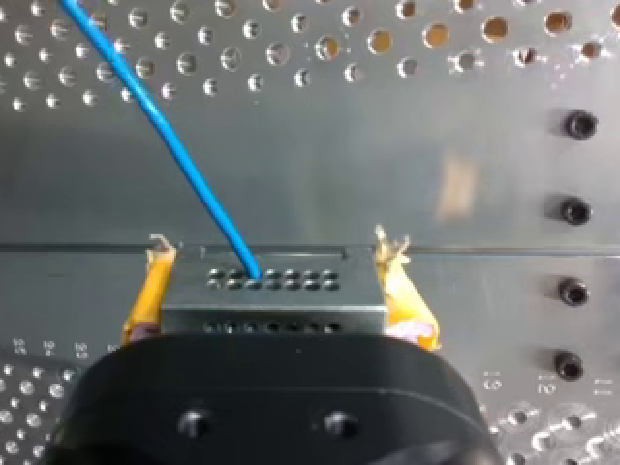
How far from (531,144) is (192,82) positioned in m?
0.136

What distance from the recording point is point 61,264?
0.285m

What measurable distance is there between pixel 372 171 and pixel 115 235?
12.7 centimetres

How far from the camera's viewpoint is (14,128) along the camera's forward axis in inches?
10.90

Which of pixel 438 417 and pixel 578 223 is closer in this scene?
pixel 438 417

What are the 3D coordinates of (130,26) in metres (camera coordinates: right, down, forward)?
(-0.077, -0.088, 0.250)

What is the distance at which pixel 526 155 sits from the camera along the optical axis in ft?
0.709

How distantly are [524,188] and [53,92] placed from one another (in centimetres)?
20.8

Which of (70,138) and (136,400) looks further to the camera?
(70,138)

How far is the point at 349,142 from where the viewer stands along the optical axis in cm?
23.2

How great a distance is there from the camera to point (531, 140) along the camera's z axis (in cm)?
21.4

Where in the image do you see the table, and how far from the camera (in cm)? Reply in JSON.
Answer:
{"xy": [8, 194], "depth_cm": 28.7}

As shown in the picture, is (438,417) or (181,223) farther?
(181,223)

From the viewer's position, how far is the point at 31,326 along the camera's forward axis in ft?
0.984

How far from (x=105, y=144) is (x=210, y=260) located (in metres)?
0.168

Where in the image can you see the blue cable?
[173,146]

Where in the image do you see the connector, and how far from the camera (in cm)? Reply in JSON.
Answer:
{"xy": [270, 299], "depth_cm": 10.8}

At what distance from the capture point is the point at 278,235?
24.9 centimetres

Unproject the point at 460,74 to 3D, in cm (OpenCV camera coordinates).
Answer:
(5.4, -5.7, 21.6)

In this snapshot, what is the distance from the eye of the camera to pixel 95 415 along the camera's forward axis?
7.3cm
